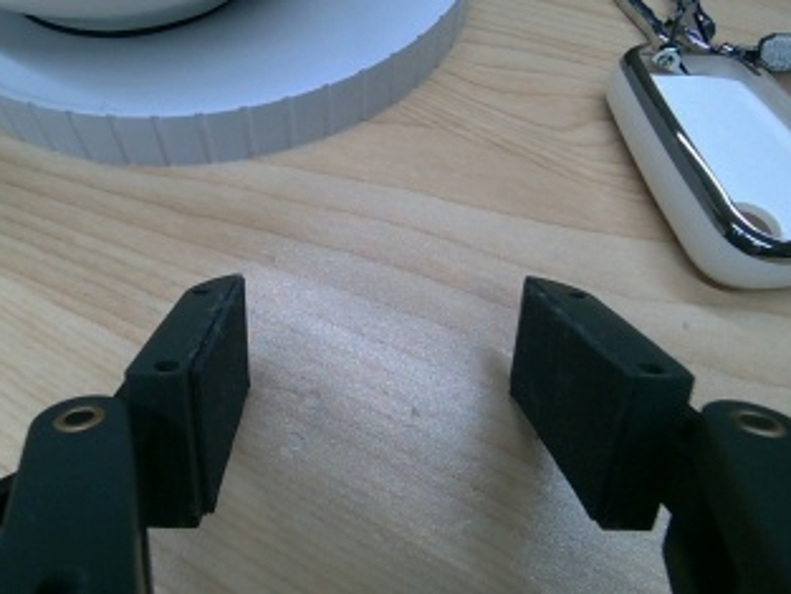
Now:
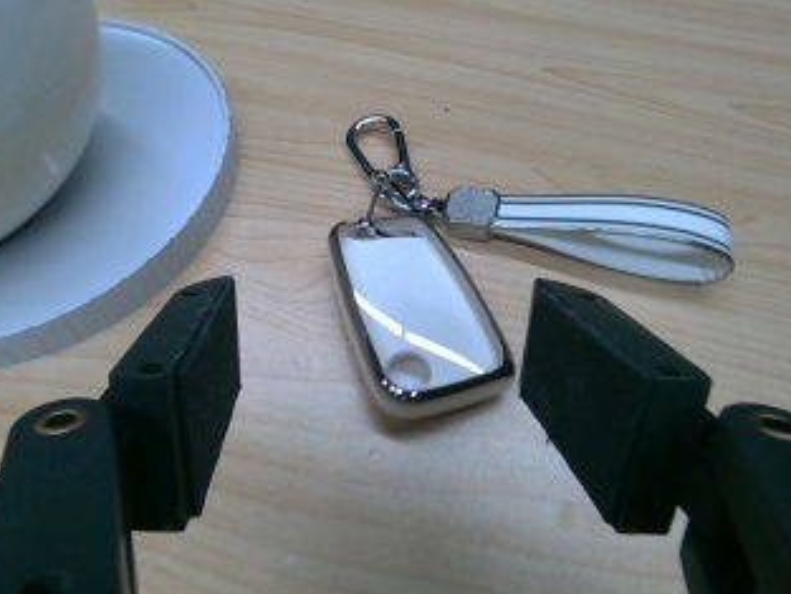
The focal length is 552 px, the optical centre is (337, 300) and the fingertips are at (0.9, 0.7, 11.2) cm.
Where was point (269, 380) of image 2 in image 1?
[538, 223]
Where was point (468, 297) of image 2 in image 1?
out of view
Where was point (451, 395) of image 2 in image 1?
out of view
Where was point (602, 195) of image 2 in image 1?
out of view
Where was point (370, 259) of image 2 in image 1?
[680, 96]
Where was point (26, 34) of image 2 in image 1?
out of view
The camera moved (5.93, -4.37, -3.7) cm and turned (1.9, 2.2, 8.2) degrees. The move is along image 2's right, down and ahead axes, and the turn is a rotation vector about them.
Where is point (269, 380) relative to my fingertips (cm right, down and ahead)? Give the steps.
Match in image 1: (538, 223)
Lens distortion: small
Corrected for the turn = (538, 223) rotated by (-1.9, -2.2, -8.2) degrees = (502, 217)
Shift in x = 502 - 269 = 233 px
Pixels from centre = 502 - 337 = 165 px
Depth = (focal length · move right - pixels from centre · move ahead) / shift = (552 · 5.93 - 165 · (-3.7)) / 233 = (3273.36 - (-610.5)) / 233 = 3883.86 / 233 = 16.7 cm
Right of the camera = (x - centre x) · depth / focal length = (269 - 337) · 16.7 / 552 = -2.1 cm
Down from the camera = (y - centre y) · depth / focal length = (380 - 300) · 16.7 / 552 = 2.4 cm
From the fingertips = (right, down, depth) - fingertips = (-2.1, 2.4, 16.7) - (0.9, 0.7, 11.2) = (-3.0, 1.7, 5.5) cm
Is that point where the fingertips would close? no
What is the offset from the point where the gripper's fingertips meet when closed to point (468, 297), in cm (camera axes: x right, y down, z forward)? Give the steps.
Match in image 1: out of view, so can't triangulate
Depth by eye ≈ 16.3 cm
Right of the camera = (x - centre x) · depth / focal length = (468 - 337) · 16.3 / 552 = 3.9 cm
Down from the camera = (y - centre y) · depth / focal length = (297 - 300) · 16.3 / 552 = -0.1 cm
From the fingertips = (right, down, depth) - fingertips = (3.9, -0.1, 16.3) - (0.9, 0.7, 11.2) = (3.0, -0.8, 5.1) cm
Is that point where the fingertips would close? no
